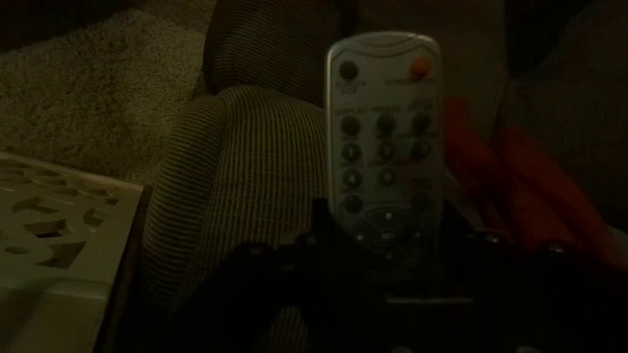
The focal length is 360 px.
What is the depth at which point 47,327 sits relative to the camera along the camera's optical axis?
15.8 cm

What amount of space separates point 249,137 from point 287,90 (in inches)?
8.02

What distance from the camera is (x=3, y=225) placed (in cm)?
28.5

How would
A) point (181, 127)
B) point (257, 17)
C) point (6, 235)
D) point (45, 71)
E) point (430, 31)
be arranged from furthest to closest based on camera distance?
point (45, 71) → point (430, 31) → point (257, 17) → point (181, 127) → point (6, 235)

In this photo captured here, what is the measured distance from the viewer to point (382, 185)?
145mm

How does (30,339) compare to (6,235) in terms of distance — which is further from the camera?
(6,235)

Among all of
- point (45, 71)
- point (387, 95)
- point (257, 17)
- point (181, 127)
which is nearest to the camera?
point (387, 95)

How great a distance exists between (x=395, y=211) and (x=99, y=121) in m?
0.832

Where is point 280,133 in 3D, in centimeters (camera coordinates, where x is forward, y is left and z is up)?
(35.0, 3.5, 4.4)

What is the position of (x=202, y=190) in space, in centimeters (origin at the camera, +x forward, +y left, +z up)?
(31.5, 10.0, -1.1)

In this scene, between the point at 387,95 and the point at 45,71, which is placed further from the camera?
the point at 45,71

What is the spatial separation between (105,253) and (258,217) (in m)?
0.124

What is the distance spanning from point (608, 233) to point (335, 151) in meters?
0.519

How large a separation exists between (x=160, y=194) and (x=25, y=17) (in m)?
0.687

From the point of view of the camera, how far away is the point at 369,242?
14.9 centimetres

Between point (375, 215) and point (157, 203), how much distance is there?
25.6 centimetres

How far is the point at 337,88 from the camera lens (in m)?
0.140

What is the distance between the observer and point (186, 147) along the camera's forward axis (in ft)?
1.145

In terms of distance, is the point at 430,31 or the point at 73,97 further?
the point at 73,97

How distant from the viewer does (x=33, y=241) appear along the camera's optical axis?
0.880 ft

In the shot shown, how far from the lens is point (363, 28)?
1.961 ft

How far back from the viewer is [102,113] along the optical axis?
2.598 feet

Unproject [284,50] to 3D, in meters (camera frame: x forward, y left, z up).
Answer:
(0.519, 0.047, 0.185)
